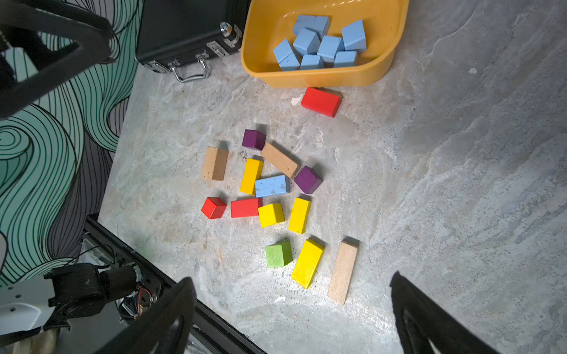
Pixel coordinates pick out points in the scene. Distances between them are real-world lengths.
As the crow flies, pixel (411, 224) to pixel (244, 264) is 27.5 cm.
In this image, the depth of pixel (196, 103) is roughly 46.3 cm.
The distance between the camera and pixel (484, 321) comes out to 22.4 cm.
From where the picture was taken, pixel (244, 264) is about 35.8 cm away.
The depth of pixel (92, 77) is 56.4 cm.
